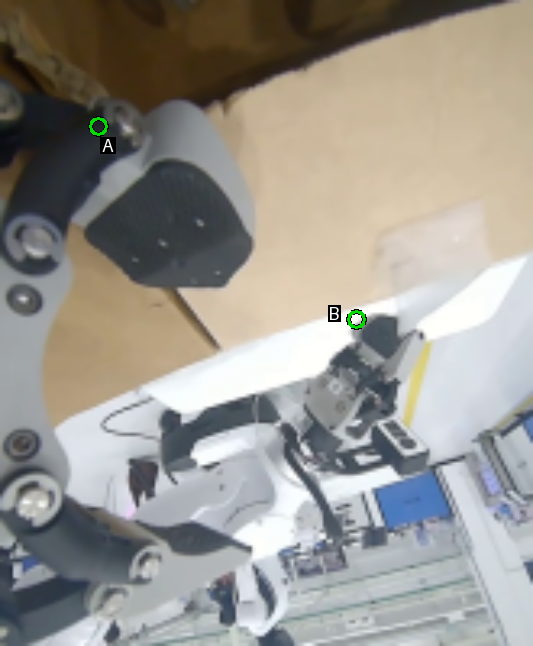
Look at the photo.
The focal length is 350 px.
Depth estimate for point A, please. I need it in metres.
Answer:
0.074 m
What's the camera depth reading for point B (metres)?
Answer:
0.510 m
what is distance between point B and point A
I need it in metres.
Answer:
0.468 m
